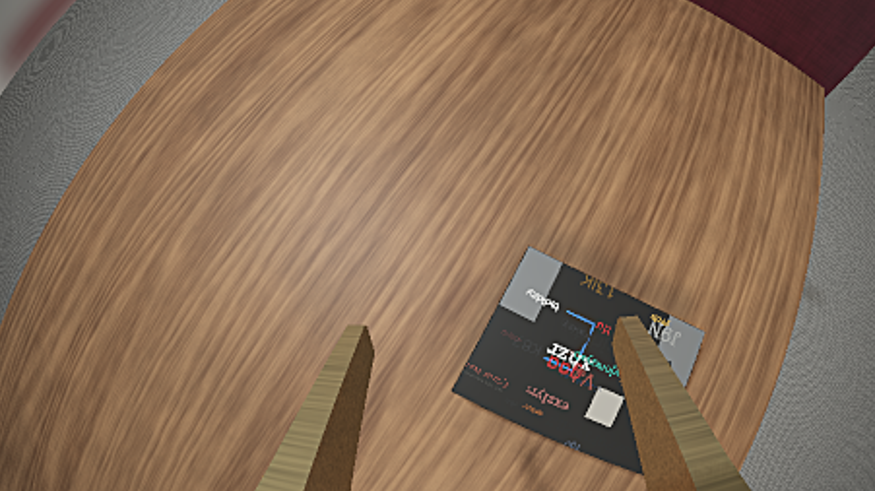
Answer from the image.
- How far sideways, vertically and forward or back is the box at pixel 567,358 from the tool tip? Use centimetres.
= right by 5.8, then down by 13.2, then forward by 10.3
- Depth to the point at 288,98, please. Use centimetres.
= 40.9
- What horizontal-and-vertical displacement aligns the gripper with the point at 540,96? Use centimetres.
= right by 5.8, then up by 0.9
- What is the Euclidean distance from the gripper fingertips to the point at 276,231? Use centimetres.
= 29.9
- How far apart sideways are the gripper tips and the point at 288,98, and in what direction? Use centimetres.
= left by 22.3
